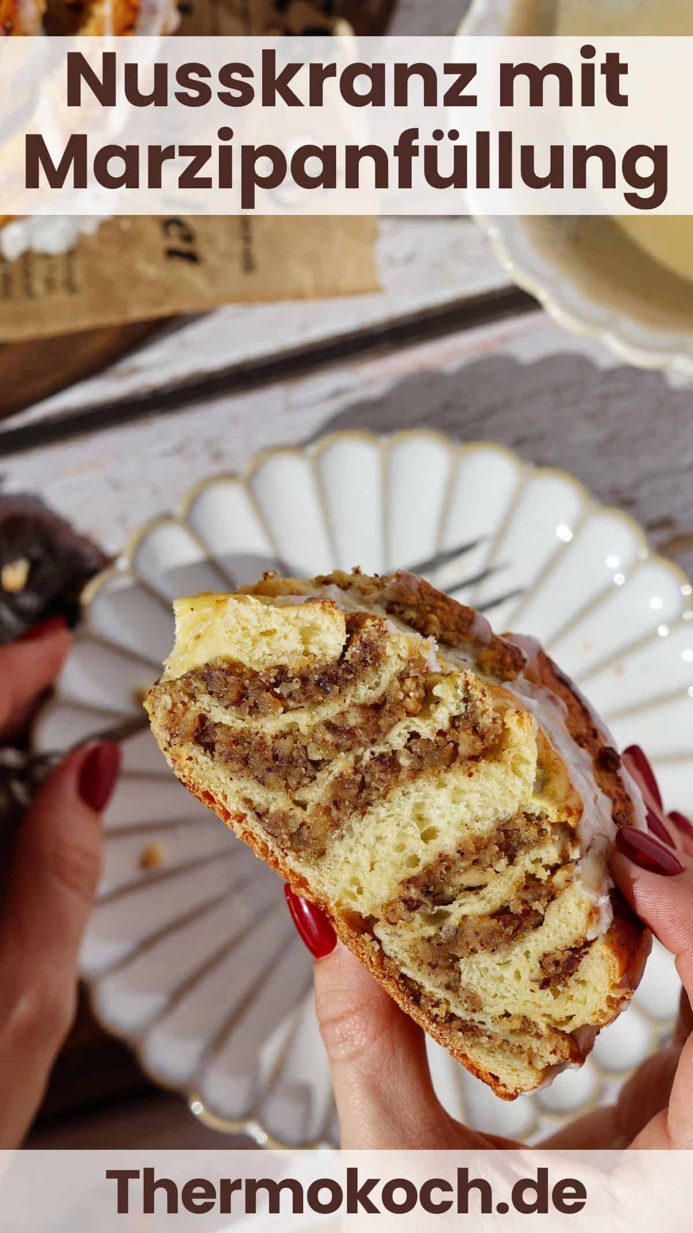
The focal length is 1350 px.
the silver fork located at x=469, y=578 camera range:
39.9cm
